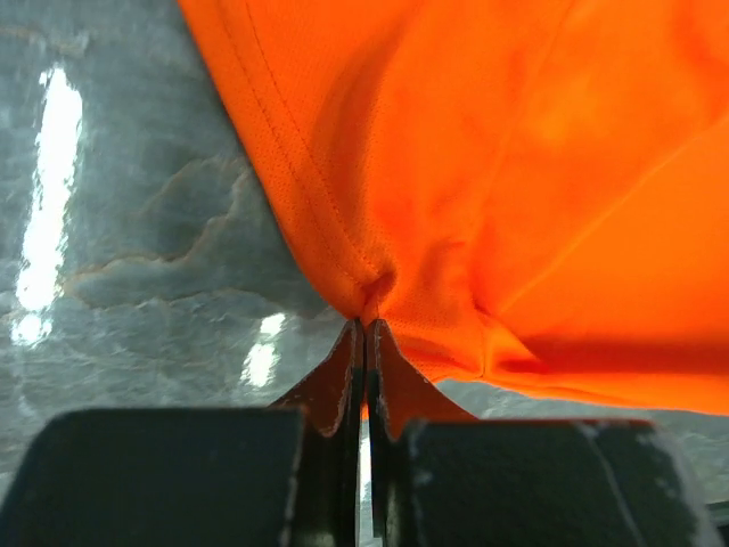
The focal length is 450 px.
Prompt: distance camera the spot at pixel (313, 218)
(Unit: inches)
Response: 6 inches

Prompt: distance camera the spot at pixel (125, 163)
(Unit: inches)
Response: 5 inches

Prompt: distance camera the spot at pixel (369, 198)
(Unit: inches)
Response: 6 inches

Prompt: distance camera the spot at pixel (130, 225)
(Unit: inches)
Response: 5 inches

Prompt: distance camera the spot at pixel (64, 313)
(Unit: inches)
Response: 5 inches

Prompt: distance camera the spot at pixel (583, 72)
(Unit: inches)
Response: 7 inches

